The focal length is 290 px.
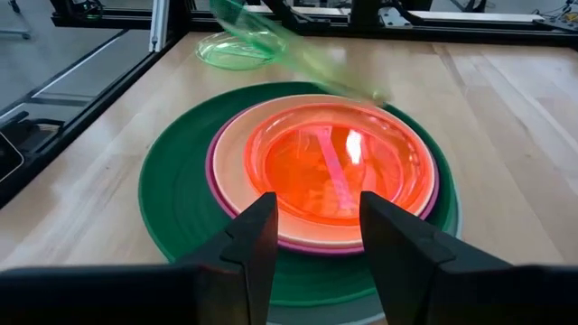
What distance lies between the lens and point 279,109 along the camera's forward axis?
0.294 m

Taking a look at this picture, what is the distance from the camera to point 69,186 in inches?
10.82

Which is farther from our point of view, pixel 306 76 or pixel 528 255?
pixel 306 76

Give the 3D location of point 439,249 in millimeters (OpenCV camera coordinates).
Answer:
(33, 19, 66)

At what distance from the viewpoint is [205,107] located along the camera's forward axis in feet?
1.020

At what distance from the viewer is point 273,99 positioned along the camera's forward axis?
0.988 ft

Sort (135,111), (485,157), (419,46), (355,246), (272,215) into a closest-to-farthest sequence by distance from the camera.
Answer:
(272,215)
(355,246)
(485,157)
(135,111)
(419,46)

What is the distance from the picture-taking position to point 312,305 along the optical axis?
0.499 ft

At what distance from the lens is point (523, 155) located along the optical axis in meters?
0.309

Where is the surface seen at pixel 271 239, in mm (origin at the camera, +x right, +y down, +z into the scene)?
(-5, 23, 90)

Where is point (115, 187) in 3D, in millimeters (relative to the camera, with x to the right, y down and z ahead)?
(-162, 21, 275)

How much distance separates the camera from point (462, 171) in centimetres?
29.0

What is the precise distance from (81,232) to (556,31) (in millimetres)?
769

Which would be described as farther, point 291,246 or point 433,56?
point 433,56

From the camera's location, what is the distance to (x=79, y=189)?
0.896 feet

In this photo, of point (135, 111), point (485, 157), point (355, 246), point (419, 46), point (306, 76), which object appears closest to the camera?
point (355, 246)

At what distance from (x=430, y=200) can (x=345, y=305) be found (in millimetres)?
100

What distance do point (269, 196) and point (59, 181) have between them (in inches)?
10.86

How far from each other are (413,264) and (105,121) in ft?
1.266

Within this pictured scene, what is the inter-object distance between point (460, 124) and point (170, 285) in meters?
0.387

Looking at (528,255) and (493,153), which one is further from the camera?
(493,153)

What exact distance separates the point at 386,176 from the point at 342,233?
0.259 feet

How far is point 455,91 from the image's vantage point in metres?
0.407
